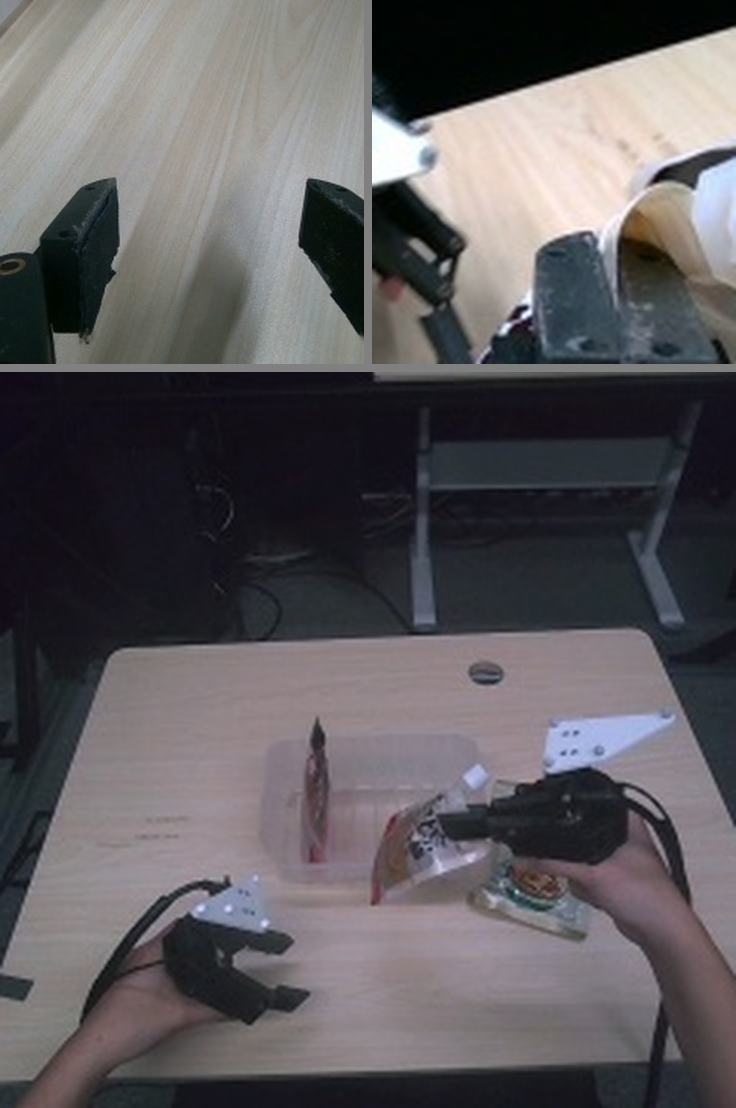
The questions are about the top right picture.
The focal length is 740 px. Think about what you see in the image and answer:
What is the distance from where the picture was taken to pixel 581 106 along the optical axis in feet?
1.835

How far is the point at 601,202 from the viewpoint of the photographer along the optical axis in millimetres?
460

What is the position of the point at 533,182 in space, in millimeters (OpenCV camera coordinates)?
(-14, 1, 488)

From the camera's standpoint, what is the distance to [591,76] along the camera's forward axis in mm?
597

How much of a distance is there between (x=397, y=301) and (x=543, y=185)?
128 millimetres

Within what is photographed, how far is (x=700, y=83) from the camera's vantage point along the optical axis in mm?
563

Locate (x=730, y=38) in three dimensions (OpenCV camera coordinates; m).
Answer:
(0.142, -0.115, 0.614)

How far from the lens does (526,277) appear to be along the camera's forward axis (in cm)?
41.1

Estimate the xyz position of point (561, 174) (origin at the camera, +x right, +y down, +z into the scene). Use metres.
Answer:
(0.004, -0.004, 0.490)

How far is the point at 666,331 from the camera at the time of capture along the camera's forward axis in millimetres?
82

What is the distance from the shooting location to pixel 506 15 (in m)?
1.164

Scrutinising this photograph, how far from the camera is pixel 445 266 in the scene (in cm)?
33.8

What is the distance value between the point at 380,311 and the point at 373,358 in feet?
0.115

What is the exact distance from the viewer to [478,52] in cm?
117.5
